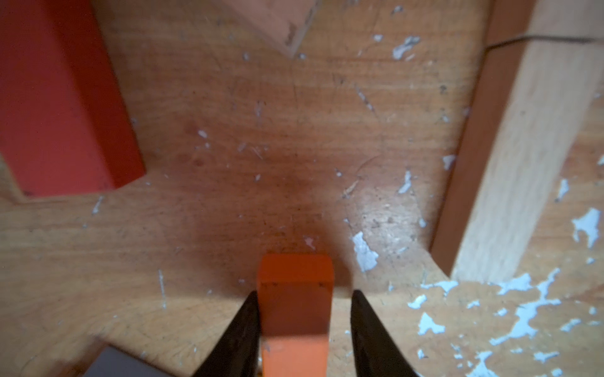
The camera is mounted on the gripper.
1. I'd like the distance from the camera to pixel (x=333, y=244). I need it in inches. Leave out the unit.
3.6
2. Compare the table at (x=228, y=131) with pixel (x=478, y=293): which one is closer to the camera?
table at (x=228, y=131)
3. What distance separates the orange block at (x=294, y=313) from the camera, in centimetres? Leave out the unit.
8.2
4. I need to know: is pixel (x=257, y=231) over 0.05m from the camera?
yes
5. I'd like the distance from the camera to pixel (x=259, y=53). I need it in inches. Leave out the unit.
2.7
